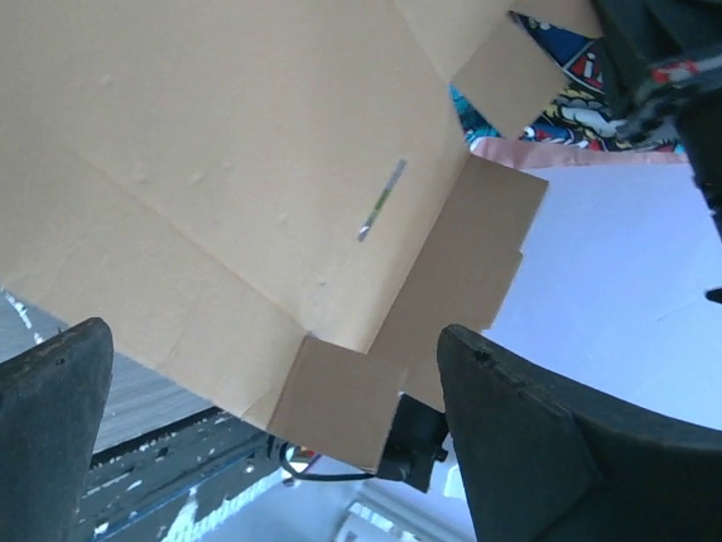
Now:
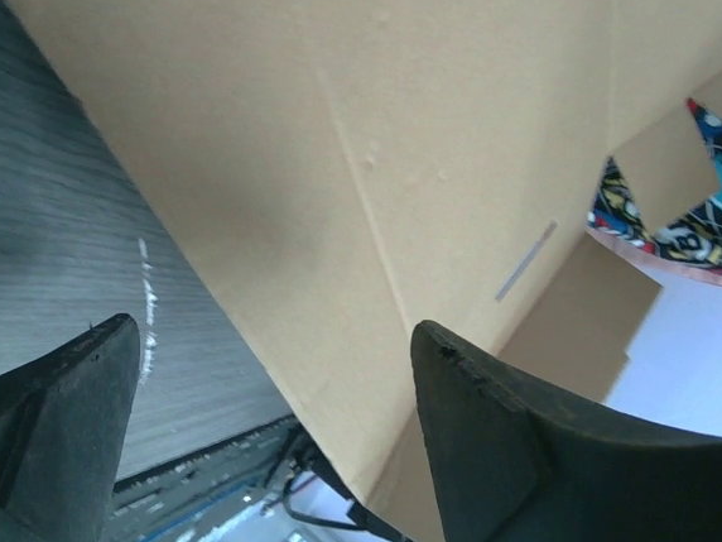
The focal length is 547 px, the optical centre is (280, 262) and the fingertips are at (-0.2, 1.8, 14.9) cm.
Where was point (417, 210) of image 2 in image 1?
[214, 196]
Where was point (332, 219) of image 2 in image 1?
[125, 227]
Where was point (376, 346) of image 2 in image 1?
[220, 306]
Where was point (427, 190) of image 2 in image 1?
[217, 179]
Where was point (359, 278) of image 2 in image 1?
[176, 262]
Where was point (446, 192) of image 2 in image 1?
[241, 175]
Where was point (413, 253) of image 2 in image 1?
[228, 229]
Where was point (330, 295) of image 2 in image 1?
[149, 279]
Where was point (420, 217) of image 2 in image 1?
[221, 201]
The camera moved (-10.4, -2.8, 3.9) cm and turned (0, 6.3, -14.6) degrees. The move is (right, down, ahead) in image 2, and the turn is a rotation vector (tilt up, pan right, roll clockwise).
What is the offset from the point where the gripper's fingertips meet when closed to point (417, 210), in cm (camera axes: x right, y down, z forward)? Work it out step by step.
In image 1: (214, 196)
Lens distortion: small
With the camera's turn undone = (214, 196) rotated by (0, -6.3, 14.6) degrees = (172, 172)
Parallax in x = 172 - 417 = -245 px
Pixels from centre = 172 - 280 = -108 px
Depth = (focal length * move right - pixels from centre * move ahead) / parallax = (547 * (-10.4) - (-108) * 3.9) / (-245) = (-5688.8 - (-421.2)) / (-245) = -5267.6 / (-245) = 21.5 cm
Right of the camera = (x - centre x) * depth / focal length = (417 - 280) * 21.5 / 547 = 5.4 cm
Down from the camera = (y - centre y) * depth / focal length = (210 - 262) * 21.5 / 547 = -2.0 cm
Offset = (right, down, depth) - fingertips = (5.4, -2.0, 21.5) - (-0.2, 1.8, 14.9) = (5.6, -3.8, 6.6) cm
Would closing now pinch that exact spot? no
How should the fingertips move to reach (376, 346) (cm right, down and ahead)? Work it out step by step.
In image 1: (220, 306)
Lens distortion: small
With the camera's turn undone = (220, 306) rotated by (0, -6.3, 14.6) degrees = (149, 282)
Parallax in x = 149 - 376 = -227 px
Pixels from centre = 149 - 280 = -131 px
Depth = (focal length * move right - pixels from centre * move ahead) / parallax = (547 * (-10.4) - (-131) * 3.9) / (-227) = (-5688.8 - (-510.9)) / (-227) = -5177.9 / (-227) = 22.8 cm
Right of the camera = (x - centre x) * depth / focal length = (376 - 280) * 22.8 / 547 = 4.0 cm
Down from the camera = (y - centre y) * depth / focal length = (346 - 262) * 22.8 / 547 = 3.5 cm
Offset = (right, down, depth) - fingertips = (4.0, 3.5, 22.8) - (-0.2, 1.8, 14.9) = (4.2, 1.7, 7.9) cm
Would closing now pinch that exact spot? no
